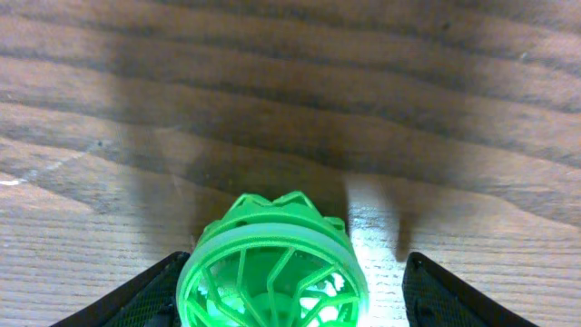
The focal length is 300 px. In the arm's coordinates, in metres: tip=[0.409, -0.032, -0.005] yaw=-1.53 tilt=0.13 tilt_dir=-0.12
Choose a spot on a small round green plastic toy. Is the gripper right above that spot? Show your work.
Small round green plastic toy: pixel (273, 275)
Where the gripper would land: (290, 268)
Error right in the image ~ -0.003 m
Error up in the image ~ 0.014 m, after correcting for the viewing angle (in raw pixels, the point is below the landing spot)
Image right, in the arm's axes = (cos(yaw), sin(yaw)) = (cos(-1.53), sin(-1.53)) = (0.041, -0.999)
Image up, in the arm's axes = (-sin(yaw), cos(yaw)) = (0.999, 0.041)
Move = error right * image right + error up * image up = -0.003 * (0.041, -0.999) + 0.014 * (0.999, 0.041) = (0.014, 0.004) m
New position = tip + move = (0.409, -0.032) + (0.014, 0.004) = (0.423, -0.028) m
Distance to move = sqrt(0.014**2 + 0.004**2) = 0.015 m
Lined up (within 0.02 m)? 0.015 < 0.02, so yes
